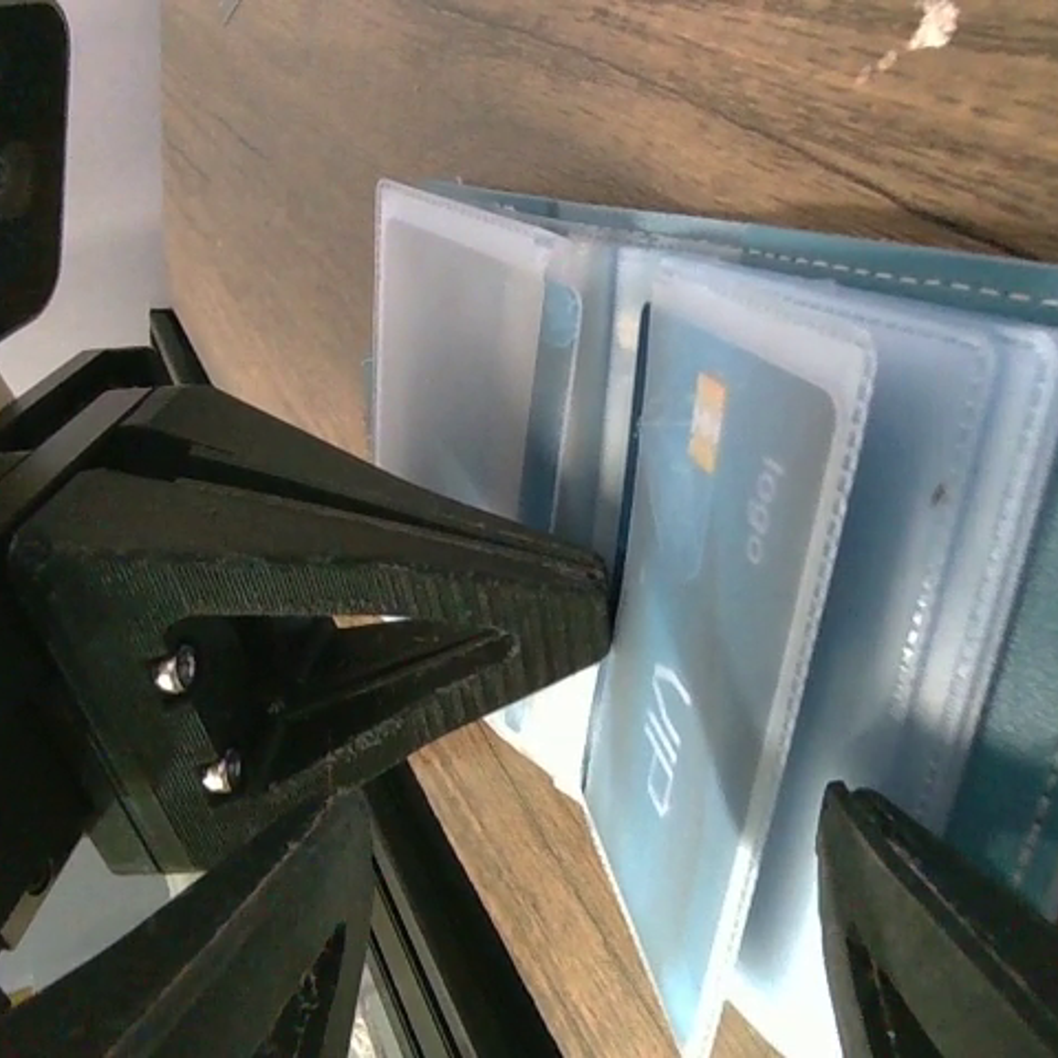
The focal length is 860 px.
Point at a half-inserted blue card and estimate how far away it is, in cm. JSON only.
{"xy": [757, 380], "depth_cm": 9.1}
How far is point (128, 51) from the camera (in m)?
0.468
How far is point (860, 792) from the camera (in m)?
0.090
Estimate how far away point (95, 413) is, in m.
0.136
